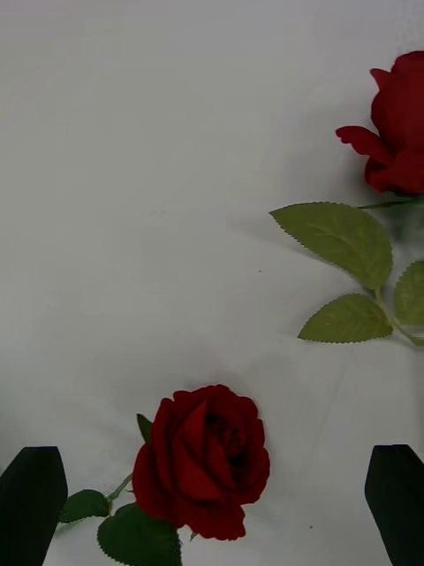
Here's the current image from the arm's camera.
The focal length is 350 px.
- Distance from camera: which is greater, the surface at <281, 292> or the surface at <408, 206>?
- The surface at <281, 292>.
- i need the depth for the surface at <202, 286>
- 0.249 m.
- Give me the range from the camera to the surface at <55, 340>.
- 0.310 m.
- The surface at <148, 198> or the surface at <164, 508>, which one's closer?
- The surface at <164, 508>.
